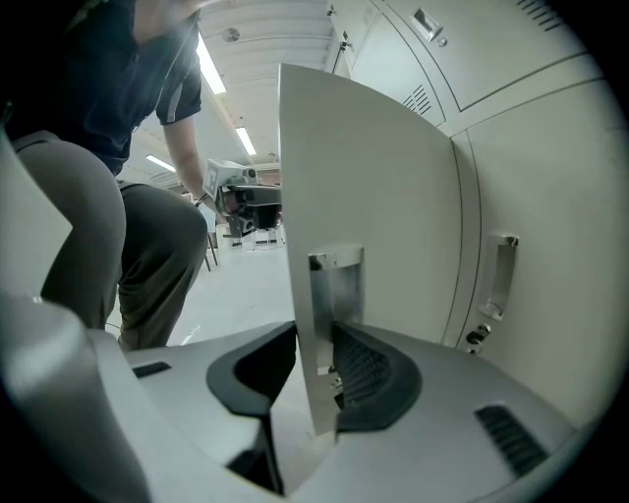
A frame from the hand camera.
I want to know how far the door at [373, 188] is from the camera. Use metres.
About 0.097 m.
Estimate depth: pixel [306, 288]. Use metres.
About 0.095 m.
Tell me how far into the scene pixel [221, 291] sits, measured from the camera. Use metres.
About 0.897 m.
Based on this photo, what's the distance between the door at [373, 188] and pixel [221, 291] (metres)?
About 1.090 m.
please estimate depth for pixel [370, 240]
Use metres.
About 0.100 m.
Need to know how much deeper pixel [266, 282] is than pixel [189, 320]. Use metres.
About 0.486 m.
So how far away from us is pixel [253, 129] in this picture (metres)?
About 2.777 m.
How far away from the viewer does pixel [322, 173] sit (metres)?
About 0.091 m.
